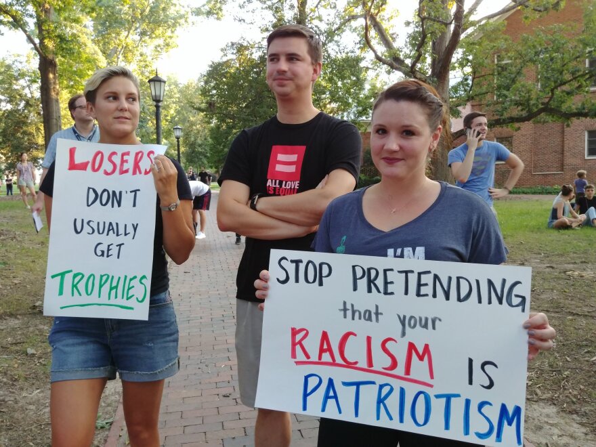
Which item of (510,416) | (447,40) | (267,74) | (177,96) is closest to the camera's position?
(510,416)

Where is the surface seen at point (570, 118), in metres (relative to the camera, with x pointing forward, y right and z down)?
(15.67, 8.28, -3.20)

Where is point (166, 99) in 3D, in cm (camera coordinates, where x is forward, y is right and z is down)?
(6012, -1535, -1441)

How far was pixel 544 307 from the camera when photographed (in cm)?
593

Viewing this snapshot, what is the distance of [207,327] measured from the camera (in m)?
5.96

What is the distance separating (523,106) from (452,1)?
562 cm

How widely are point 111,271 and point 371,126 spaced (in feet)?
4.40

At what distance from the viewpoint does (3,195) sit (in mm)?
36844

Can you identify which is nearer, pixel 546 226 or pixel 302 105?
pixel 302 105

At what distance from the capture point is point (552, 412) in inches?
141

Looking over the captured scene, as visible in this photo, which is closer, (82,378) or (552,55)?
(82,378)

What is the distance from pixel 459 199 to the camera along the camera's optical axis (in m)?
1.90

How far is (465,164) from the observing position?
17.6ft

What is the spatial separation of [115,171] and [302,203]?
2.91 feet

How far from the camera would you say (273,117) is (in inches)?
107

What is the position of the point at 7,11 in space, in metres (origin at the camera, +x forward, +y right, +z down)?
(12.70, -7.14, -5.21)

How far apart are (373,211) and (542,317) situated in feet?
2.30

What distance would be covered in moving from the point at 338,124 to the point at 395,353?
1185 mm

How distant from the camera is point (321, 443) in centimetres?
198

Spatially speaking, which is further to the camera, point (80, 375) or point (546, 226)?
point (546, 226)

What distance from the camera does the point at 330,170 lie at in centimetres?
249

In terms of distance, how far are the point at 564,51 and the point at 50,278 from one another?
15.8 m

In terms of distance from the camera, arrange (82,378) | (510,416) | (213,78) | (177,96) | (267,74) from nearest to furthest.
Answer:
1. (510,416)
2. (82,378)
3. (267,74)
4. (213,78)
5. (177,96)
